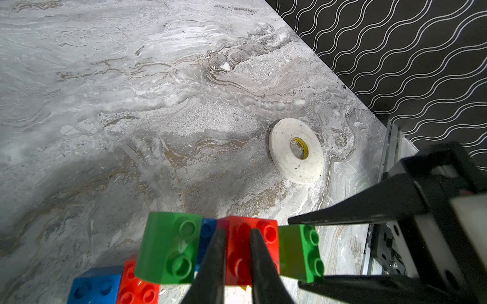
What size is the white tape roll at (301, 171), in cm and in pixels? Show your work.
Actual span ≈ 12.0 cm
Opposite edges: (289, 117), (302, 184)
Span in the image = sqrt((302 - 289)^2 + (184 - 117)^2) = 68 px
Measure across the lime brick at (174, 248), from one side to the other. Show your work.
Actual span ≈ 3.2 cm
Opposite edges: (141, 244), (197, 252)
Span in the image = sqrt((197 - 141)^2 + (252 - 244)^2) = 57 px
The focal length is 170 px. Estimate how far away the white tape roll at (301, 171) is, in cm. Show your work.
Depth = focal length * actual span / span in the image = 170 * 12.0 / 68 = 30.0 cm
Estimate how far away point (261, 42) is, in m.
0.406
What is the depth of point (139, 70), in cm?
25.6
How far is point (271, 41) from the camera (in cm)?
42.3
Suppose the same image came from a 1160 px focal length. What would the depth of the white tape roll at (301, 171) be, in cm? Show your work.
Depth = focal length * actual span / span in the image = 1160 * 12.0 / 68 = 204.7 cm
